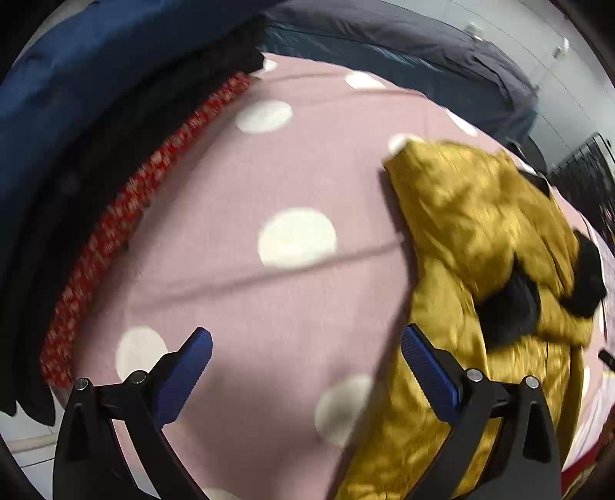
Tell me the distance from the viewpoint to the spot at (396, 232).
24.0 cm.
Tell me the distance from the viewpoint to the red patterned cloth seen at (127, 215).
18.7 cm.
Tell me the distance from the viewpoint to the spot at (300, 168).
25.8 cm.
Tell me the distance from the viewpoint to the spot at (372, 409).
18.5 cm.
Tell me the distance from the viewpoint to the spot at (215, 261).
22.1 cm.
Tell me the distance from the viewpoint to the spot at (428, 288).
18.5 cm.
